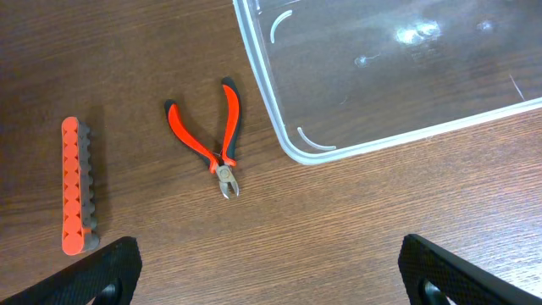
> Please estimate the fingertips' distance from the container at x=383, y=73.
0.222m
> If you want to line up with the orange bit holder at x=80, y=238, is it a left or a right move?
Left
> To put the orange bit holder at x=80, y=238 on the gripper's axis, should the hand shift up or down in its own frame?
Down
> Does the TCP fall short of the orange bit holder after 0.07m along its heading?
Yep
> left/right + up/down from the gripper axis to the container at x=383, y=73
Right: 0.105m, up: 0.027m
